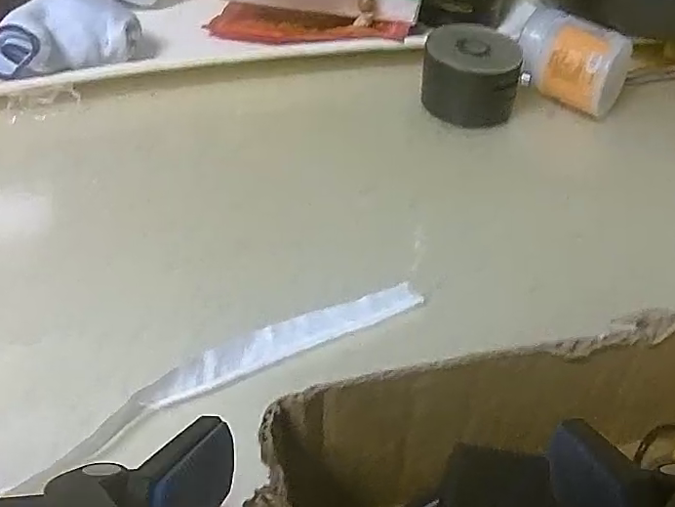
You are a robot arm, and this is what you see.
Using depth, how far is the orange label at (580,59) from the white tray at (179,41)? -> 26 cm
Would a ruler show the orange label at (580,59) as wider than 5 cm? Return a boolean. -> false
